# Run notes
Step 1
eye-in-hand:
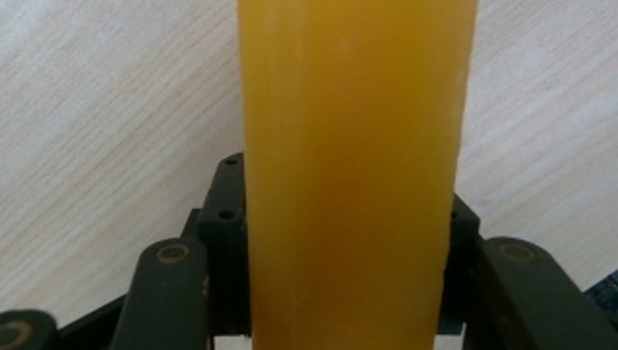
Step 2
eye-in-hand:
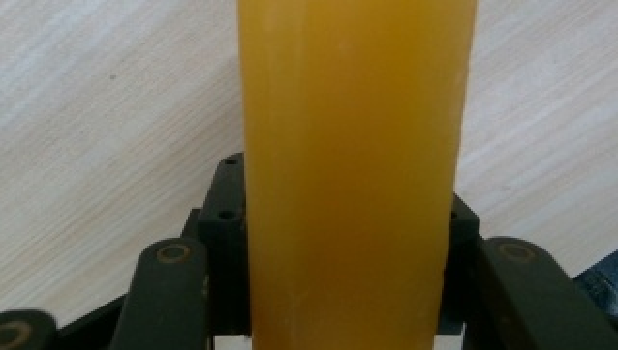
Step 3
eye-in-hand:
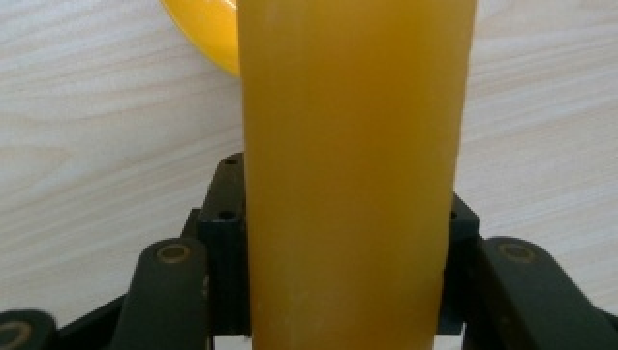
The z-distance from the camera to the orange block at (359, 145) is 5.9 cm.
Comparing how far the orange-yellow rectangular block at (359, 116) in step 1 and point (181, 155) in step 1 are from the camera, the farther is point (181, 155) in step 1.
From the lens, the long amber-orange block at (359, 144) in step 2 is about 5.8 cm away.
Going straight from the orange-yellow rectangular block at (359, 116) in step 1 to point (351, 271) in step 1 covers 2.4 cm.
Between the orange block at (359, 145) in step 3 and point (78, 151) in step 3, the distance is 17.3 cm.
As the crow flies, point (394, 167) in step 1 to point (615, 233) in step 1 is 14.0 cm.
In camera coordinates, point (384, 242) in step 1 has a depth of 6.5 cm.
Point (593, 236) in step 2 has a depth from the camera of 19.3 cm.
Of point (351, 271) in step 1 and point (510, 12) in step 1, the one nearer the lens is point (351, 271) in step 1.
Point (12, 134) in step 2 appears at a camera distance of 14.1 cm.
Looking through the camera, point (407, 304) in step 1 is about 7.1 cm away.
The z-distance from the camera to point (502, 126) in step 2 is 16.9 cm.
